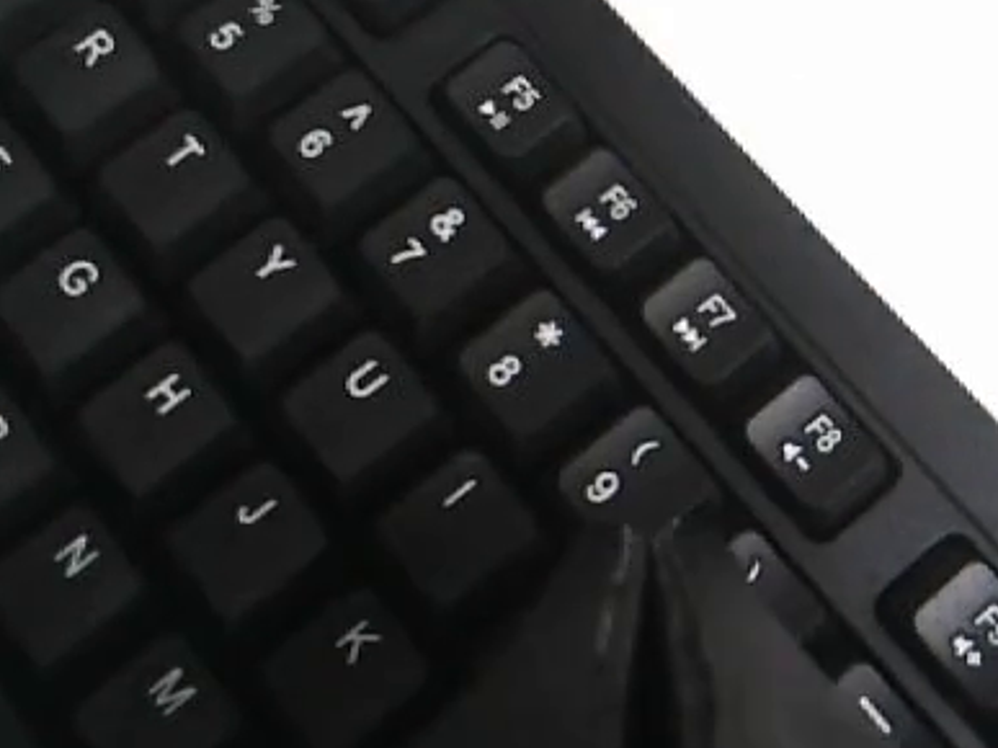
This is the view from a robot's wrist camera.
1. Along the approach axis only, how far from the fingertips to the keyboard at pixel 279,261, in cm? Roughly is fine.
About 5cm
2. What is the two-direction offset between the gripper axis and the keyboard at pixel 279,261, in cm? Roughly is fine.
Left by 4cm, up by 3cm
